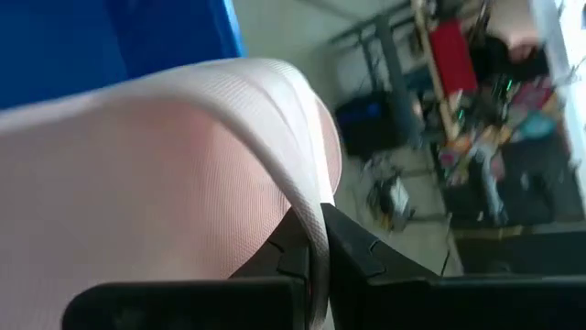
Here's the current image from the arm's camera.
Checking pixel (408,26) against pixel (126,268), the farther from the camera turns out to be pixel (408,26).
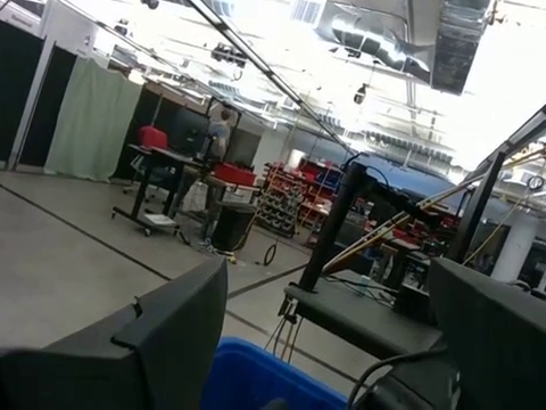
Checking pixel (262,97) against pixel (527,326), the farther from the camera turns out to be pixel (262,97).
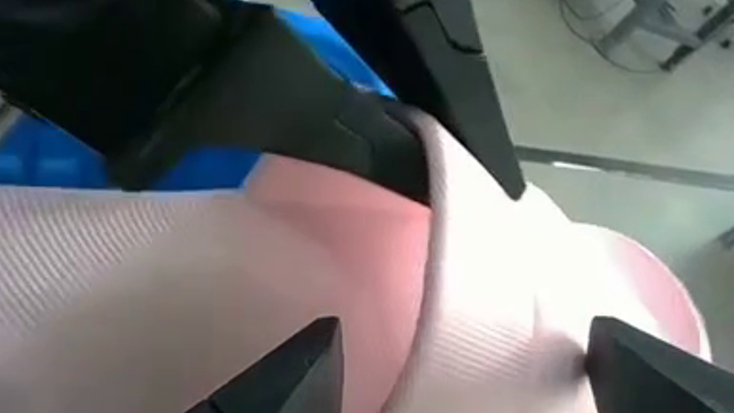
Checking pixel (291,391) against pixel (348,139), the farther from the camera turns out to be pixel (348,139).
